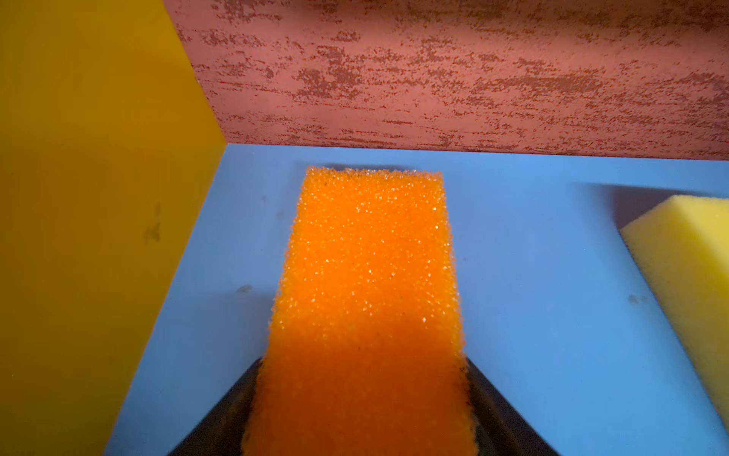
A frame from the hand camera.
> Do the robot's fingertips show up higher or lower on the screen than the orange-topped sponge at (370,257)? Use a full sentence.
The robot's fingertips are lower in the photo.
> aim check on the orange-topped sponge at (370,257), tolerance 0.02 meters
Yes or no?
no
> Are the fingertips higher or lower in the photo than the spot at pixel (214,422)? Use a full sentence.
The fingertips are higher in the photo.
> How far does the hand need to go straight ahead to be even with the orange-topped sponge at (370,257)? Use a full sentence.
Along where the gripper points, the separation between its tips and the orange-topped sponge at (370,257) is 25 millimeters.
